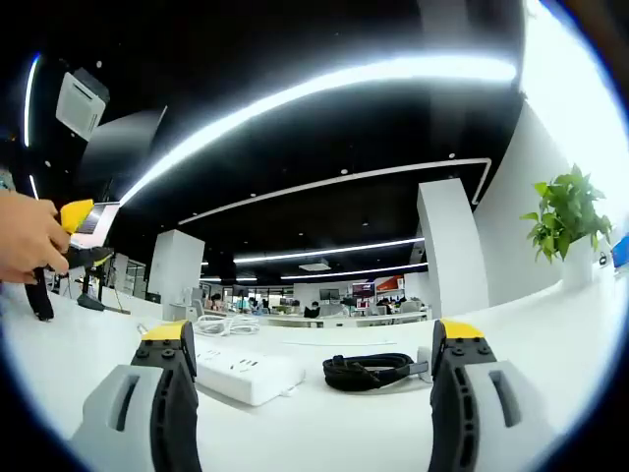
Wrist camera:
Checking: how far is pixel (291, 285) from my camera right now? Round it.

5.0 m

If I drew a straight line from pixel (441, 246) to pixel (267, 84), how long would it be? Round it.

2.7 m

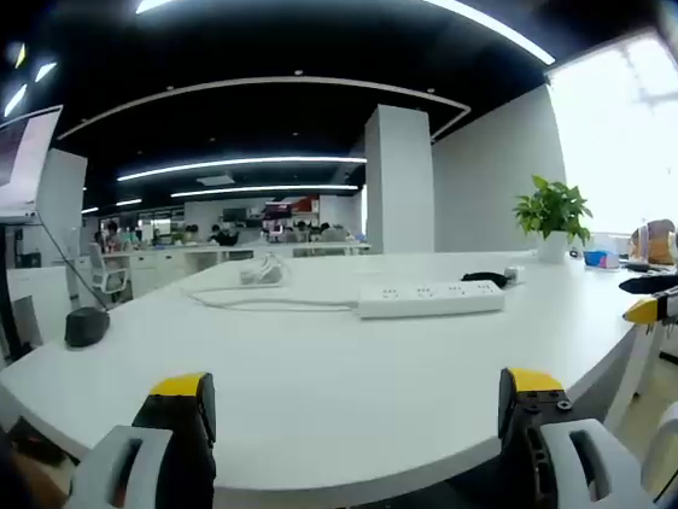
Checking: how far is pixel (198, 174) from my camera right now? Round it.

4.5 m

If I drew a straight line from pixel (276, 146) to pixel (459, 150), how long would it be? Round it.

3.0 m

